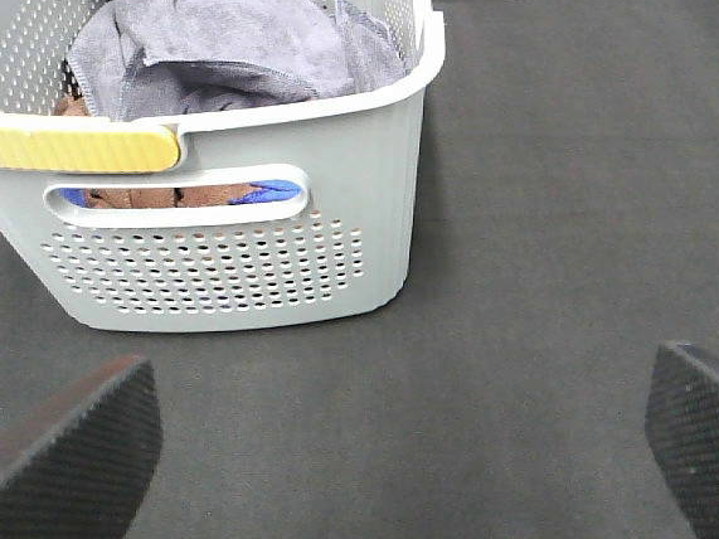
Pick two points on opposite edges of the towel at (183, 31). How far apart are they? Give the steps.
Physical size ≈ 22.2 cm
Opposite edges: (74, 43), (365, 13)
Apparent size = √((365 − 74)² + (43 − 13)²) = 293 px
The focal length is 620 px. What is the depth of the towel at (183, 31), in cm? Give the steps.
Distance = focal length × physical size / apparent size = 620 × 22.2 / 293 = 47.0 cm
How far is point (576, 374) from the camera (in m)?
0.397
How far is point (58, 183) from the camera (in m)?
0.283
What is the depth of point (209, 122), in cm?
25.9
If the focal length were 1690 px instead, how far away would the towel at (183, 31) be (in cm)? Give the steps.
Distance = focal length × physical size / apparent size = 1690 × 22.2 / 293 = 128.0 cm
